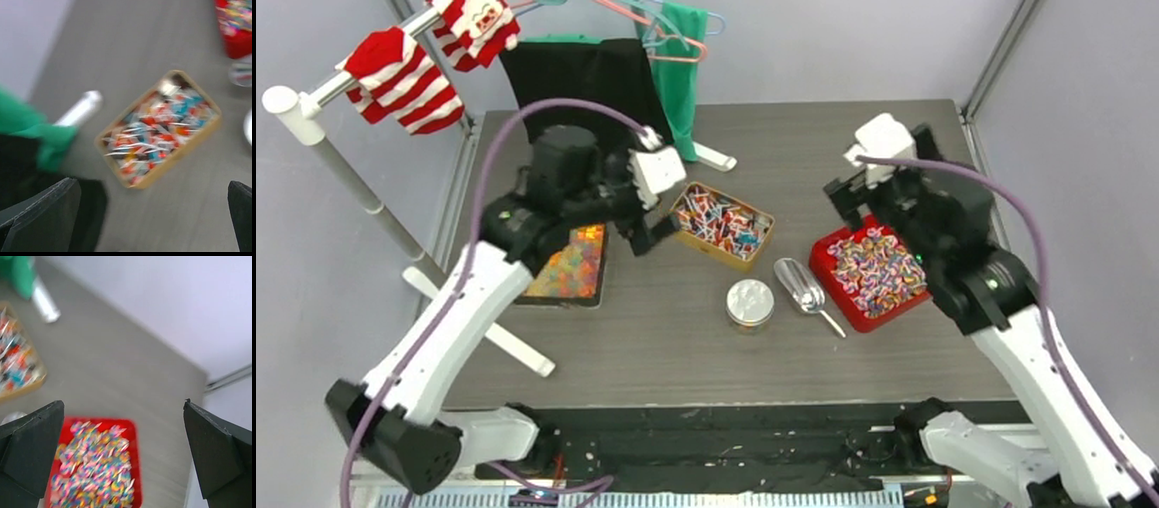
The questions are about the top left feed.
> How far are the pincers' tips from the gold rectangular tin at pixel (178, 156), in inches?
11.1 inches.
